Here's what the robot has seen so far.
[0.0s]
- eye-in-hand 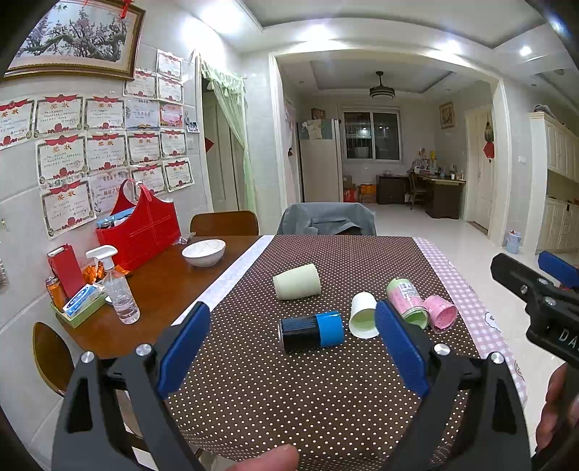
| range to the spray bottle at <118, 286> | 44 cm |
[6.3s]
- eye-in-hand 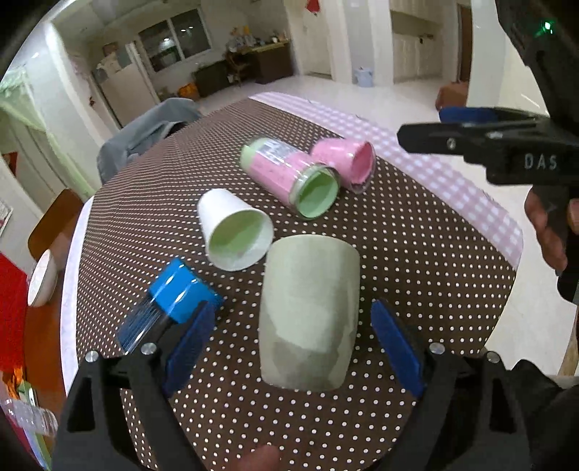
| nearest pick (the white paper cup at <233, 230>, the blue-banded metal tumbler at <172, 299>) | The blue-banded metal tumbler |
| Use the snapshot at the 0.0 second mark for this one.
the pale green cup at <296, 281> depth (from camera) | 53 cm |
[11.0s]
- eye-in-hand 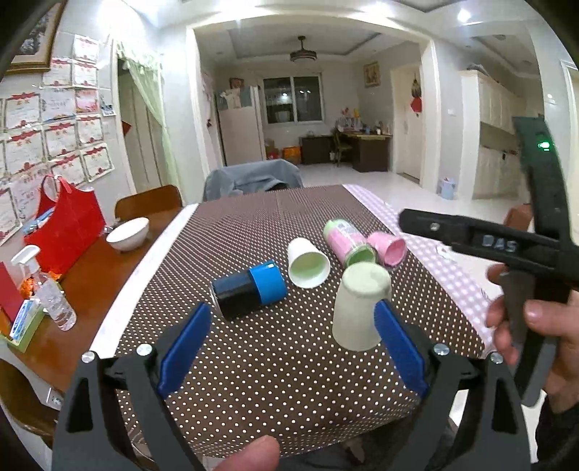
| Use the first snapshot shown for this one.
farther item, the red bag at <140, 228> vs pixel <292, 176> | Pixel <292, 176> |
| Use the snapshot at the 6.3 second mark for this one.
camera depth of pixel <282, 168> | 24 cm |
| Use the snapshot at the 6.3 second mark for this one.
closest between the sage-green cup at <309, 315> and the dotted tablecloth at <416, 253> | The sage-green cup |
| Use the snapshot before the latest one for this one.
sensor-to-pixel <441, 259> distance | 20 cm |
